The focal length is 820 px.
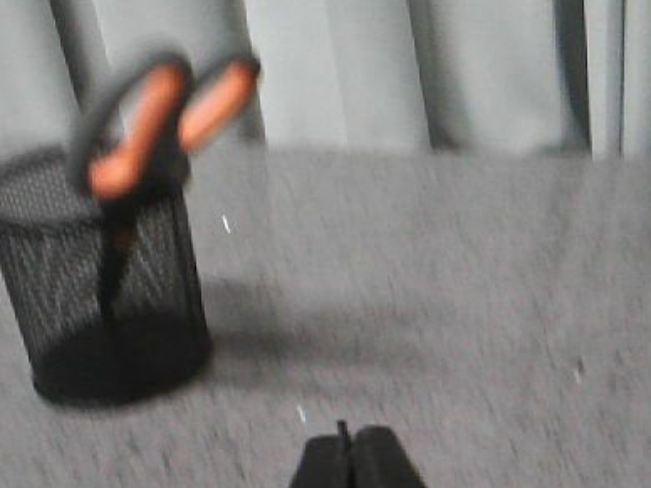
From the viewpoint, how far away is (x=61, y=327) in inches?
13.00

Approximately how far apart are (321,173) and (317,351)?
0.21m

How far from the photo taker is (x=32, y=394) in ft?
1.22

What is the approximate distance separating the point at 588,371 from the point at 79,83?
1.638 ft

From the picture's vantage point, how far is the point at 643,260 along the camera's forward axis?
17.20 inches

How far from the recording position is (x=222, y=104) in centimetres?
31.4

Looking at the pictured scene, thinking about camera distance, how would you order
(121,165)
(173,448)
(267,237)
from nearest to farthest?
1. (121,165)
2. (173,448)
3. (267,237)

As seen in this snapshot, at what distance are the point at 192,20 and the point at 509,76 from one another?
240mm

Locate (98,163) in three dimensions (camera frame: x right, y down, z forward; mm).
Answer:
(-86, -30, 317)

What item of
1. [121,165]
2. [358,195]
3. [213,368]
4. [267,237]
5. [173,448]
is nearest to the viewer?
[121,165]

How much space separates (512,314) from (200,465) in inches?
6.66

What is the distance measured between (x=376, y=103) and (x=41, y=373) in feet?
1.12

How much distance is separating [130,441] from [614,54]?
40.8 cm

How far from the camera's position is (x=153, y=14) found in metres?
0.62

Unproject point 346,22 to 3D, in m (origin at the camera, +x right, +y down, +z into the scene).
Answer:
(0.015, -0.154, 0.579)

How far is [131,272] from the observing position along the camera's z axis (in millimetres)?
327

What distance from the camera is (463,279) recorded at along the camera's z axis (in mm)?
434

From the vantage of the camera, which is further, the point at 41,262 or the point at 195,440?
the point at 195,440

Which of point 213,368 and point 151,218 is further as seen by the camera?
point 213,368

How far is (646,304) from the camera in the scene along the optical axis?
0.40m

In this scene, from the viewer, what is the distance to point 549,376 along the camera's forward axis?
13.97 inches

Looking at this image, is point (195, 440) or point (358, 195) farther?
point (358, 195)

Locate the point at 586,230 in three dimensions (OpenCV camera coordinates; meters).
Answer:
(0.151, -0.008, 0.473)
